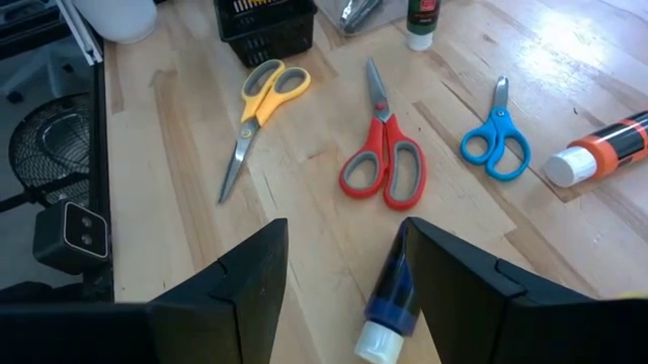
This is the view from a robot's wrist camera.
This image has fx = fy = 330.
> Estimate the vertical offset, in the gripper's frame, from the end-effector axis to the blue tube seen at (x=394, y=295). A rough figure will do.
9 cm down
> State the lateral offset of the blue tube seen at (x=394, y=295) with respect to the gripper tips. A rough figure will do.
4 cm right
